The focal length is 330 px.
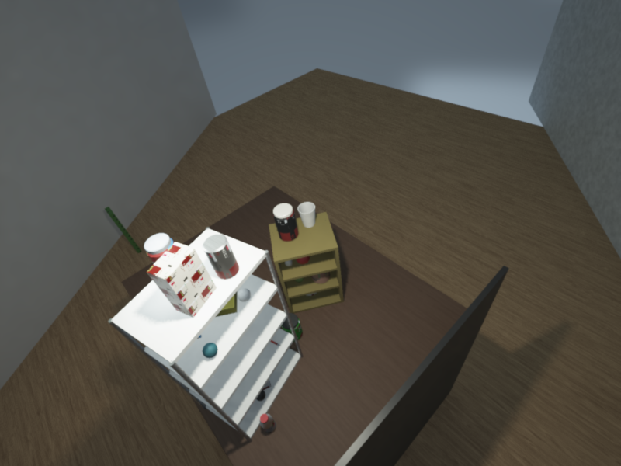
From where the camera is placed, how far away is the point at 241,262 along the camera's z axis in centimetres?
96.0

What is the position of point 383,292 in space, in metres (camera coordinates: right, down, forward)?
(0.364, 0.298, 1.657)

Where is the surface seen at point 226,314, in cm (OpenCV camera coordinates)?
(-26.6, 25.7, 104.5)

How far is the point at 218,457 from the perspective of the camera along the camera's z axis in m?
2.074

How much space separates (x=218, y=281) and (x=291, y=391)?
72.1 centimetres

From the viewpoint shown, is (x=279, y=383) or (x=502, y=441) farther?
(x=502, y=441)

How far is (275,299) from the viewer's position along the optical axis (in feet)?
5.616

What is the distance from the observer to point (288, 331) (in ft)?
4.786

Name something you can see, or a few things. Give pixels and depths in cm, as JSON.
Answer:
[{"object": "can", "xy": [221, 256], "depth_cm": 85.3}, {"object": "bottle", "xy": [268, 423], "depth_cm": 122.3}, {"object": "ball", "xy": [209, 350], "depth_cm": 92.5}, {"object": "jar", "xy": [286, 222], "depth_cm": 133.4}]

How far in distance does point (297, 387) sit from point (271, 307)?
15.87 inches

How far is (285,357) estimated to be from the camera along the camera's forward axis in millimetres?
1469

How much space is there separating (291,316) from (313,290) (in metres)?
0.160

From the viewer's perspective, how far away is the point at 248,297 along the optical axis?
3.458 feet

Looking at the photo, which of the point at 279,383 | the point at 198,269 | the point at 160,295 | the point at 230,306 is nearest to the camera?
the point at 198,269

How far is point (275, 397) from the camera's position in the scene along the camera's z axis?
4.452 ft

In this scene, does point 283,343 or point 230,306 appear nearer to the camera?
point 230,306

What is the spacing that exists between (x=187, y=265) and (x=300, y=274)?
72.3cm

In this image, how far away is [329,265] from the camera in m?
1.467
